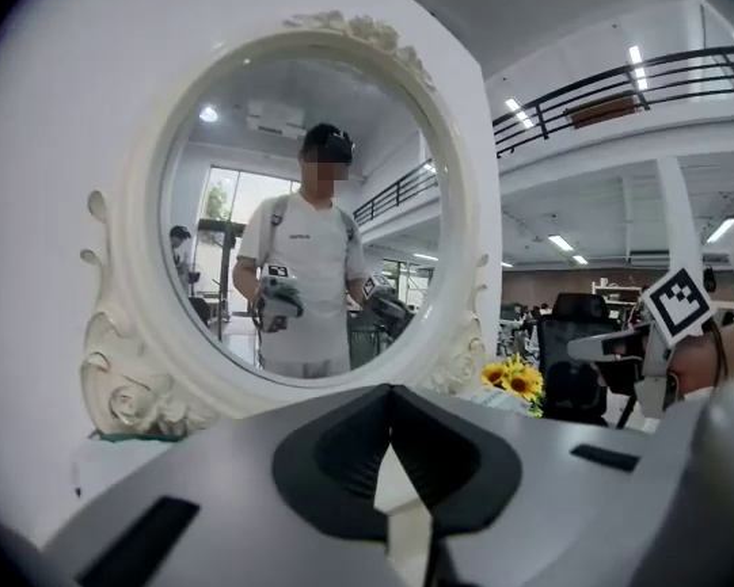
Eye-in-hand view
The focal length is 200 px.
Please compare the point at (346, 385) and the point at (556, 205) and say which is nearer to the camera. The point at (346, 385).
What's the depth to the point at (518, 132) (cm)? 192.6 centimetres.
Can you tell if the point at (349, 269) is closer to the camera than the point at (461, 338)? (Y/N) Y.
how far between the point at (346, 385) and the point at (369, 359)
Use cm. 5.4 centimetres.
Say the depth of the point at (411, 227). Use cm. 33.9 centimetres.
Depth reading at the point at (369, 359) (cm)? 31.1 centimetres.
